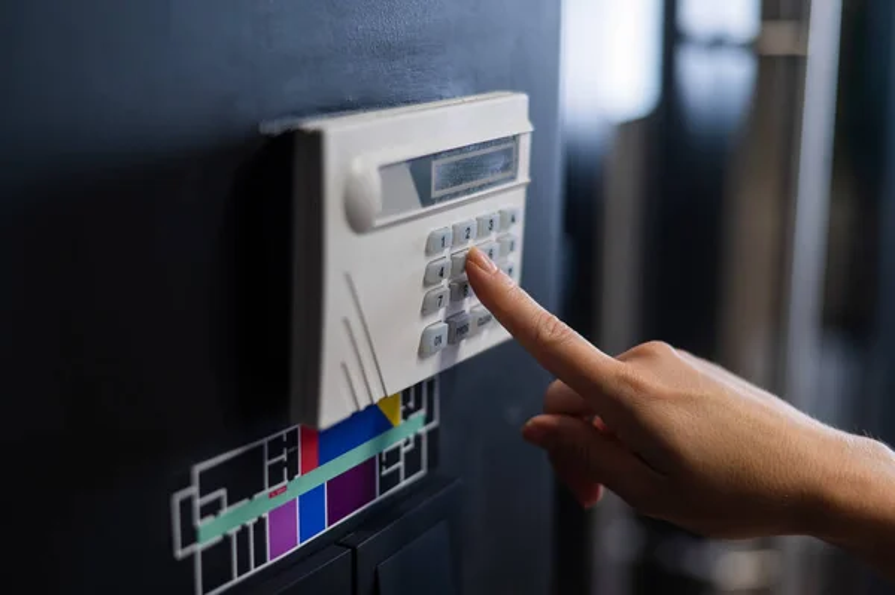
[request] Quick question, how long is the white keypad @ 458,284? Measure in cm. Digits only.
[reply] 7.2
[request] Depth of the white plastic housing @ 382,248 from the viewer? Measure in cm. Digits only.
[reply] 66.8
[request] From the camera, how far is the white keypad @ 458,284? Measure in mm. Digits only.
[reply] 724
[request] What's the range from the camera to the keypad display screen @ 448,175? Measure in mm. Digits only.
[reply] 701
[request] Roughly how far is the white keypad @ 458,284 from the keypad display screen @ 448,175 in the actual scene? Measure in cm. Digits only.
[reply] 5.2
